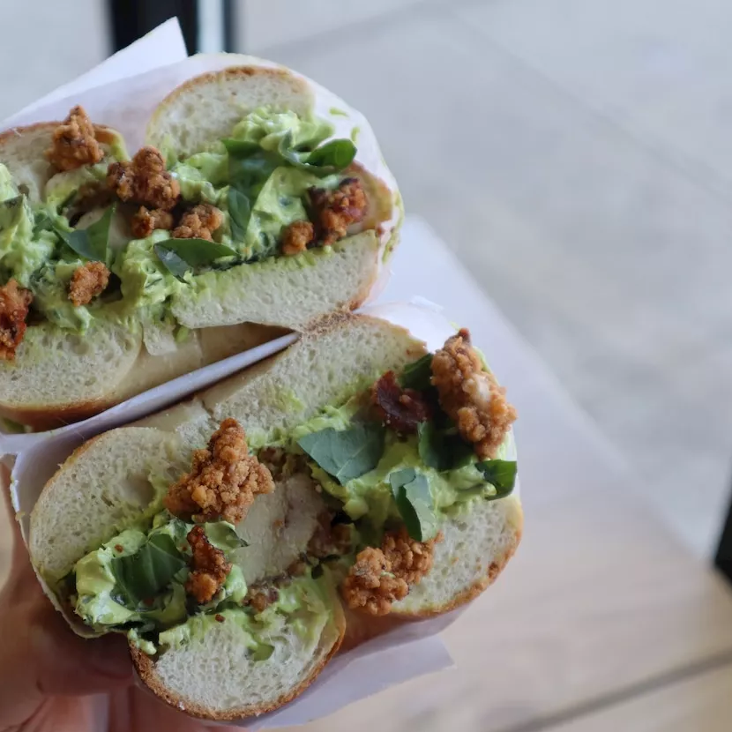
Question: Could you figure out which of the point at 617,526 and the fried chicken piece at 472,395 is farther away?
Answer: the point at 617,526

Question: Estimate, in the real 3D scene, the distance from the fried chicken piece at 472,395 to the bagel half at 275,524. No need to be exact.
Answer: 5 cm

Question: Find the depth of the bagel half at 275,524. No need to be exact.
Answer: 36 cm

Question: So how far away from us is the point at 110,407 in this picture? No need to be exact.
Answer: 36 cm

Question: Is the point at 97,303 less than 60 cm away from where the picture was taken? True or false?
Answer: true

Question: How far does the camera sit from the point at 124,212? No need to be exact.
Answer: 36 cm

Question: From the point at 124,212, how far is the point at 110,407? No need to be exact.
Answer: 5 cm

